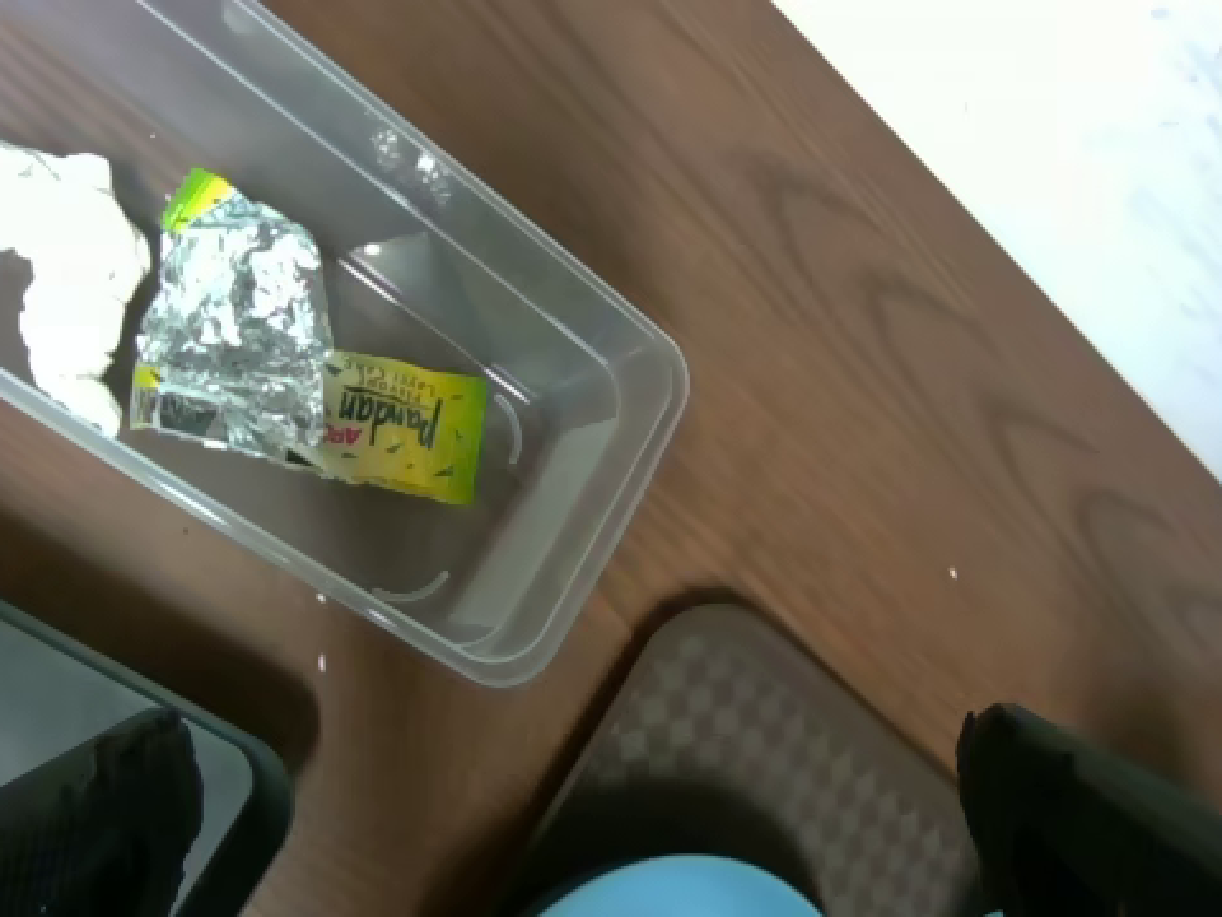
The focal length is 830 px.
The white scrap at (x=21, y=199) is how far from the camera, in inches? 10.3 inches or so.
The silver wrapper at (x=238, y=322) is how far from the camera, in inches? 11.4 inches or so.
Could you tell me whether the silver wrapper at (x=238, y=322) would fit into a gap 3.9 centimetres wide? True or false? False.
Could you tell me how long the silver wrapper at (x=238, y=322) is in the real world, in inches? Maybe 3.5 inches.
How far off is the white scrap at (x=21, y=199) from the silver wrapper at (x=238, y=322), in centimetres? Just about 7.4 centimetres.
